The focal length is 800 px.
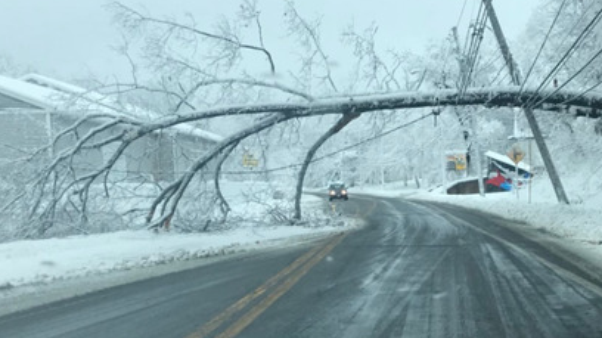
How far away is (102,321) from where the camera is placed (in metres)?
8.19

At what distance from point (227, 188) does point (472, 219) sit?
8597 millimetres

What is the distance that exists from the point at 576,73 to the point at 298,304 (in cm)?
1536

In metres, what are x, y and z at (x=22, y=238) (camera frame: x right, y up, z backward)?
(-6.40, -1.63, -19.29)

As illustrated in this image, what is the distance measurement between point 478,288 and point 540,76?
55.0ft

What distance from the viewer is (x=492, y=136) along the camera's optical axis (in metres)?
45.2

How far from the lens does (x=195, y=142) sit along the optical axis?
75.5 ft

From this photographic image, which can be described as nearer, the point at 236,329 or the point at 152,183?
the point at 236,329

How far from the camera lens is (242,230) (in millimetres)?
22699

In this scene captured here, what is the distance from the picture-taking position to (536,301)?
817cm

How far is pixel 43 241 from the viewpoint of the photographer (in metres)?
18.3

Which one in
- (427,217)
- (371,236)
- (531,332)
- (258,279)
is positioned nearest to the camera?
(531,332)

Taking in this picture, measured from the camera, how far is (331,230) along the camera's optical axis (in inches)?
906

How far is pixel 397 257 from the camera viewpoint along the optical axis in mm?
13786

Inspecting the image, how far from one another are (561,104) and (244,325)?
49.9 feet

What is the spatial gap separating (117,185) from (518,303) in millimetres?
14940

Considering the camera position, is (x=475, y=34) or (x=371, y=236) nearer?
(x=371, y=236)

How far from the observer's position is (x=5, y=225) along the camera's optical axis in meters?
19.1

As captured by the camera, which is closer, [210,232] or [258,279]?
[258,279]

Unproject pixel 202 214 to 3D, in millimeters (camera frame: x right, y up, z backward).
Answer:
(-2628, -1259, -22062)

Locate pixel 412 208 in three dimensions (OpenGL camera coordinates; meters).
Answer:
(5.29, -1.90, -37.57)

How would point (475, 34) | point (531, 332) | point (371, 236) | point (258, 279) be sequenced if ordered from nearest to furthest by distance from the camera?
point (531, 332) → point (258, 279) → point (371, 236) → point (475, 34)

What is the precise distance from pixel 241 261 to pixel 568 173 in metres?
34.2
